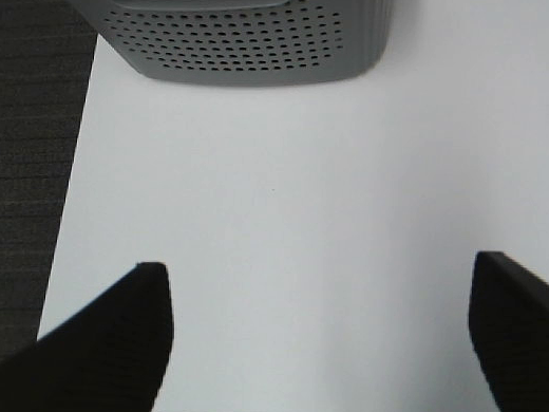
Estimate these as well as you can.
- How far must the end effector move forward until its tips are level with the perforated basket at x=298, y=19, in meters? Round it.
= 0.26
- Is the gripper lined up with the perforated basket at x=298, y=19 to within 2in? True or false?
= True.
